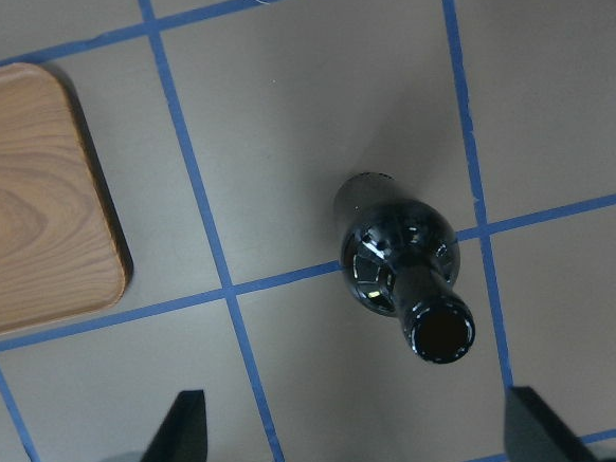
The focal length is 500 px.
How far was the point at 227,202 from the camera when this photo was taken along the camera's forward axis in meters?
0.440

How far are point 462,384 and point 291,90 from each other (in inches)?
12.74

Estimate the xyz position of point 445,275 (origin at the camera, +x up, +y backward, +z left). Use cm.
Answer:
(-2.5, -27.4, -7.6)

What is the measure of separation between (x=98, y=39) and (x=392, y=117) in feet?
0.823

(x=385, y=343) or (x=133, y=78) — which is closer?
(x=133, y=78)

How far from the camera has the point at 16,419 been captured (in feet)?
1.637

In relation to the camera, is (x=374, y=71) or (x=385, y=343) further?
(x=385, y=343)

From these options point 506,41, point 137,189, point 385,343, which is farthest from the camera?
point 385,343

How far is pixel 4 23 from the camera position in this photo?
1.324 feet

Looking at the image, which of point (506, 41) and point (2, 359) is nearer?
point (506, 41)

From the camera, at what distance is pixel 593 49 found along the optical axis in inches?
15.87

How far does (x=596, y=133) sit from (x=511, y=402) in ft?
1.217

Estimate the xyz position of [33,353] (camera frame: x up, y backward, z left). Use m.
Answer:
(-0.117, -0.480, 0.262)

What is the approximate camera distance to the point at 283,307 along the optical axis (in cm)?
46.6

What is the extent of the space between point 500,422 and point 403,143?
0.978 ft

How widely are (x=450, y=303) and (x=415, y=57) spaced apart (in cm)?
27.1

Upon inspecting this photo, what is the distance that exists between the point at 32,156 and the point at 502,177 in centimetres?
40.9

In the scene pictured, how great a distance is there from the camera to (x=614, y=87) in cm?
41.1

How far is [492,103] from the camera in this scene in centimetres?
41.6

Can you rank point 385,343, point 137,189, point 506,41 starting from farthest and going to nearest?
point 385,343 > point 137,189 > point 506,41

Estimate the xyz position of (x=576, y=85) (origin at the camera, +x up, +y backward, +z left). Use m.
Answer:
(0.124, -0.411, -0.227)

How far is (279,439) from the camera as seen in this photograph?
504 mm

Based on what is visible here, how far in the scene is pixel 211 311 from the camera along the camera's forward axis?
18.37 inches
